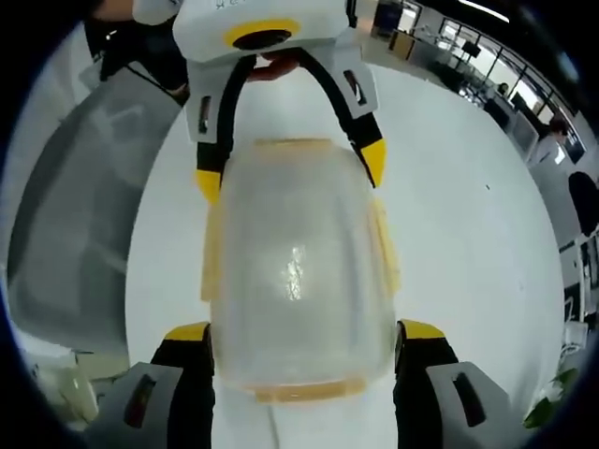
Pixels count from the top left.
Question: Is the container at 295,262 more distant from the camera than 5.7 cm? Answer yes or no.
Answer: yes

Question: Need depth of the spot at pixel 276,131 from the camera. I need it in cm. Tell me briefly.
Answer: 25.5 cm, roughly.

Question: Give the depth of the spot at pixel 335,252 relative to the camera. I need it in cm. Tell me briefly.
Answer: 14.3 cm, roughly.

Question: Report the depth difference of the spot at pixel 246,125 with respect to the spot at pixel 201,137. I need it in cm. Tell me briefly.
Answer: Roughly 14.2 cm farther from the camera.

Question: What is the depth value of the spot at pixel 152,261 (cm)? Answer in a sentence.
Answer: I'd say 17.2 cm.

